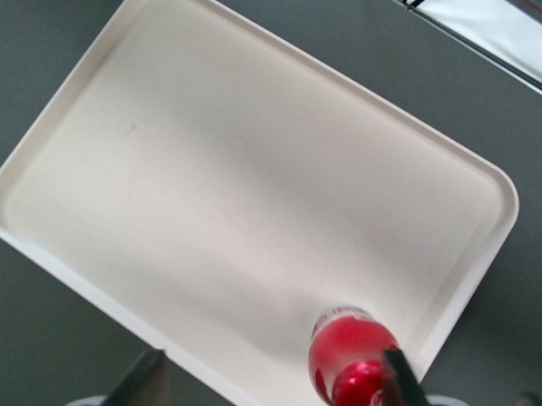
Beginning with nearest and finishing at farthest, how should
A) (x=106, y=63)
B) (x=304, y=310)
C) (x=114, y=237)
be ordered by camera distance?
1. (x=304, y=310)
2. (x=114, y=237)
3. (x=106, y=63)

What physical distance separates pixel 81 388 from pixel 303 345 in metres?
0.180

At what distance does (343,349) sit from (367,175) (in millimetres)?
174

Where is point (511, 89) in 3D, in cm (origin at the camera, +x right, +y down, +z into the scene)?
(20.5, -9.7, 35.5)

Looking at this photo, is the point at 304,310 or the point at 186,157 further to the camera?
the point at 186,157

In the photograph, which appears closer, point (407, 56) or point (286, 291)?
point (286, 291)

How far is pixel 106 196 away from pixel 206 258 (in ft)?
0.330

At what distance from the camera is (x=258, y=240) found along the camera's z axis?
35.1 centimetres

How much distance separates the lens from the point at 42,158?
37.8 centimetres

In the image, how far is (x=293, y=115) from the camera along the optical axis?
0.366m

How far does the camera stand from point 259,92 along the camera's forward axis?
37.2 cm

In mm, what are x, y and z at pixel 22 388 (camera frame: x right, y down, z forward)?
(-198, 149, 347)

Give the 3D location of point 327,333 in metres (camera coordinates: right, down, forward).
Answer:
(0.033, 0.076, 0.245)

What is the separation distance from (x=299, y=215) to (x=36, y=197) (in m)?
0.223

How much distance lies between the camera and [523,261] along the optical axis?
0.332m

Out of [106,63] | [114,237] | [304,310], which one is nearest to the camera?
[304,310]

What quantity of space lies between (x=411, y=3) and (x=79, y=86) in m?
0.300

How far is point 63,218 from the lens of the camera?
1.204 feet

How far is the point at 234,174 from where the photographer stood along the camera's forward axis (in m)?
0.362

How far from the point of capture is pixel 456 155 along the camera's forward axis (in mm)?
349

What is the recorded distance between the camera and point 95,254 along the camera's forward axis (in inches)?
14.16

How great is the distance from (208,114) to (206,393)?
229 mm
